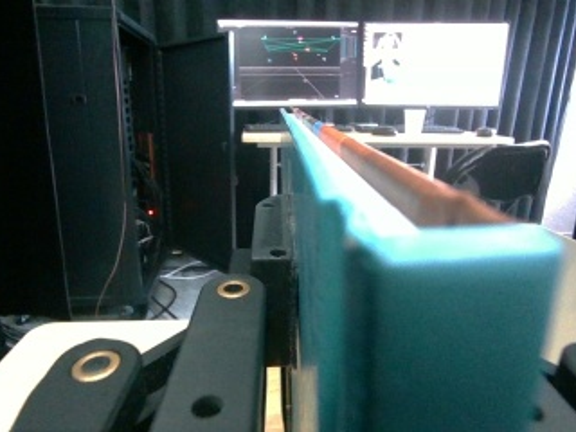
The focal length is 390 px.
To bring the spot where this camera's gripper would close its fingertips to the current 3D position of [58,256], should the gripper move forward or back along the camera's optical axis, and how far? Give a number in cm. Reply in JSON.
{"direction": "forward", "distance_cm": 112.1}

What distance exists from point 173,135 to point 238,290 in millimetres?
1896

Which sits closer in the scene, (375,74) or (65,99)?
(65,99)

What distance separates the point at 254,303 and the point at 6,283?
1.480 m

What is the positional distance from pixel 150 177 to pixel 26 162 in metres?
0.750

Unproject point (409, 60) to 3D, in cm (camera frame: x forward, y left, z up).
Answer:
(172.3, -53.0, 68.2)

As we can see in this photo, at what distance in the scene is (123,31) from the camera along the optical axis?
4.670ft

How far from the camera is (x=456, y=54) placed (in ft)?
5.660

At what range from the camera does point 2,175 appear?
1138mm

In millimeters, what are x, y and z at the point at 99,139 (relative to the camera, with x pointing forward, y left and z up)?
(1282, 628, 256)

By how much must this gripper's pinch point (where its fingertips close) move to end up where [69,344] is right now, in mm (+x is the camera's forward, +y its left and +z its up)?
(316, 252, -137)

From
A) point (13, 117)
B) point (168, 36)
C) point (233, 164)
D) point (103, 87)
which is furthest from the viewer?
point (168, 36)

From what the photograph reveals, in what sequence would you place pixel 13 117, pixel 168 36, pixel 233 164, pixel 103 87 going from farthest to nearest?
pixel 168 36, pixel 233 164, pixel 103 87, pixel 13 117

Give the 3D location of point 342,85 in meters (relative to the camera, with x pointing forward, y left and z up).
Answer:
(1.772, -0.246, 0.589)

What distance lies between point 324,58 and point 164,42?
0.734m

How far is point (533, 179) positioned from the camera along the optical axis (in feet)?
3.429

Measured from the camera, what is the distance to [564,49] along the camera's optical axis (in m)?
1.989

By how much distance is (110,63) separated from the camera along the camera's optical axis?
121.9cm

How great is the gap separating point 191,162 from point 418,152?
45.13 inches

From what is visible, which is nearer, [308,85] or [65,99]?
[65,99]

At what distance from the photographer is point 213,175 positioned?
168.8 centimetres

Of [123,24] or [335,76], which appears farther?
[335,76]

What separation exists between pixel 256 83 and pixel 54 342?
146.7cm

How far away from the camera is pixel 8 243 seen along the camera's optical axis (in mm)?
1197

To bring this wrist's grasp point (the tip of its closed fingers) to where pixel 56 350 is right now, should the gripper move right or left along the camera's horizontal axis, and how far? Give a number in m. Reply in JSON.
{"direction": "left", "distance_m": 0.261}

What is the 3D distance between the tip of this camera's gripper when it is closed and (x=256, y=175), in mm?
1849

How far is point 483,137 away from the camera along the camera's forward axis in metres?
1.532
